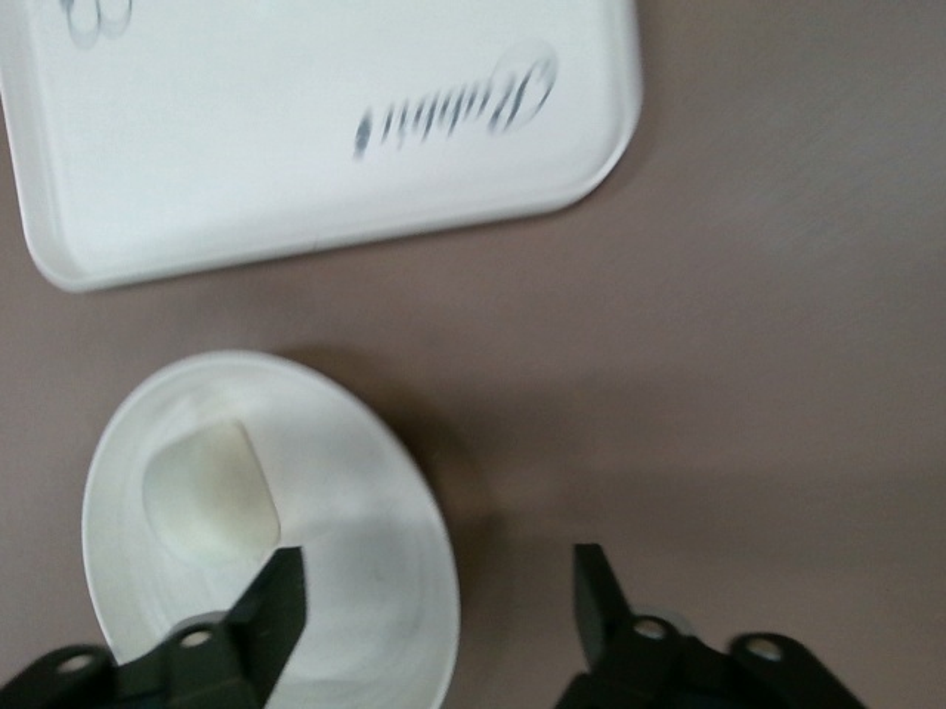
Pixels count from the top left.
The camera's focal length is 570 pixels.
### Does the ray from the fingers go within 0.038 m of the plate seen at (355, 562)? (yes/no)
no

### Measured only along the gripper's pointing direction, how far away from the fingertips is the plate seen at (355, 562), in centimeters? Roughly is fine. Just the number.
8

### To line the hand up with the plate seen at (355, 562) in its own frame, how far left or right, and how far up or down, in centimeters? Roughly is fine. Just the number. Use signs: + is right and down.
[-4, 4]

